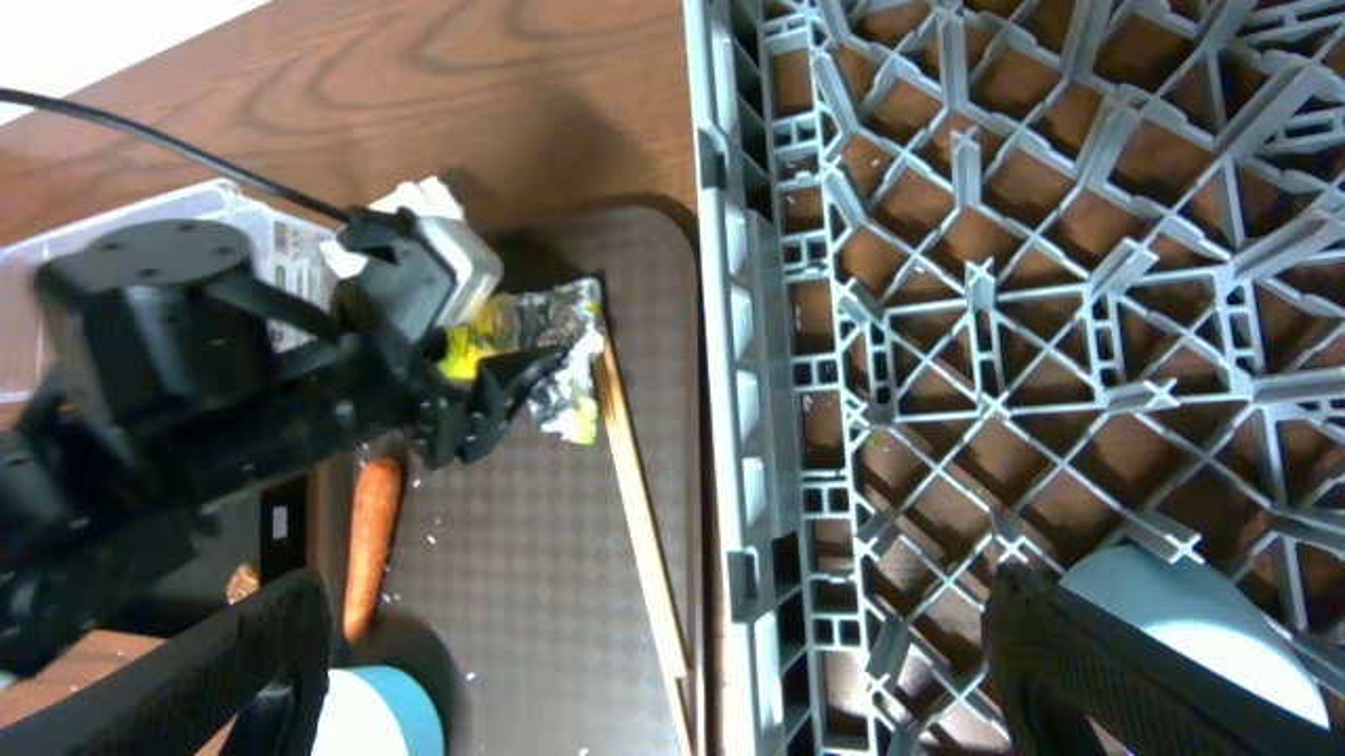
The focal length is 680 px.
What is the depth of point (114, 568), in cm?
25.9
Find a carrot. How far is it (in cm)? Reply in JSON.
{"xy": [381, 479], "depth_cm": 47.7}
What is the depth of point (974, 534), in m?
0.336
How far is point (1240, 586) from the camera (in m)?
0.285
